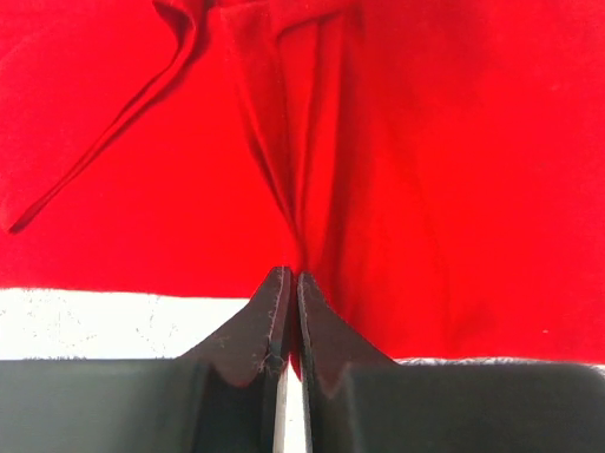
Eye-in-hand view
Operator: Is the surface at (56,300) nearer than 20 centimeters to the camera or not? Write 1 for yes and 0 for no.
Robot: 0
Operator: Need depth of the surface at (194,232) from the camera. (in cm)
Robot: It's roughly 21.2 centimeters from the lens.
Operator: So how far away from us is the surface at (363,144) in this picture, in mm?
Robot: The surface at (363,144) sits about 175 millimeters away.
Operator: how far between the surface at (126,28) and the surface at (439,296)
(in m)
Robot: Around 0.191 meters.
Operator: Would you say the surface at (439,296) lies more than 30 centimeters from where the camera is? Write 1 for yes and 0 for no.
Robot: 0
